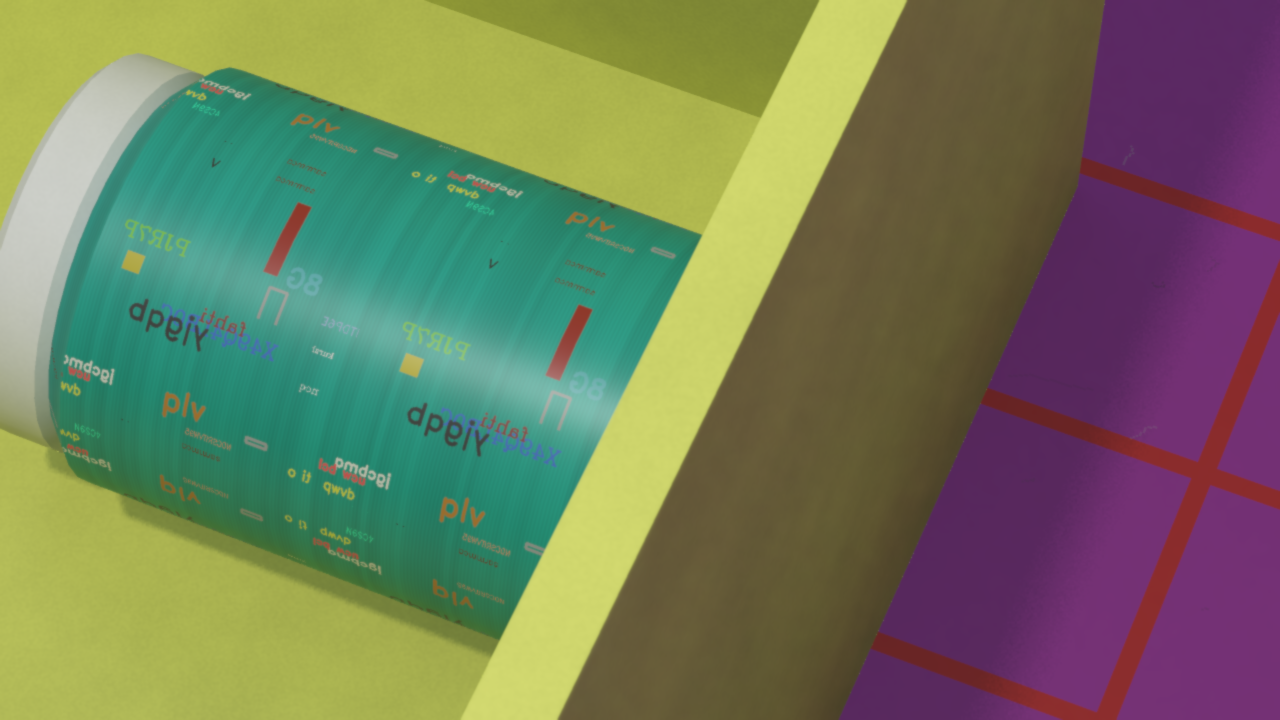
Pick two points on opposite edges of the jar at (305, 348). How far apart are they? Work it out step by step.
Actual size ≈ 8.1 cm
Opposite edges: (233, 537), (392, 124)
Size in the image = √((392 − 233)² + (537 − 124)²) = 443 px
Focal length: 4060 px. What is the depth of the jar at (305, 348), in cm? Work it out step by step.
Depth = focal length × actual size / size in the image = 4060 × 8.1 / 443 = 74.2 cm
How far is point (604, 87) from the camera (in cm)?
83.1
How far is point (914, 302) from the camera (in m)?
0.675
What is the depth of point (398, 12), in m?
0.841
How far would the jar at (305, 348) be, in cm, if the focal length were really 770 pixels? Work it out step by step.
Depth = focal length × actual size / size in the image = 770 × 8.1 / 443 = 14.1 cm
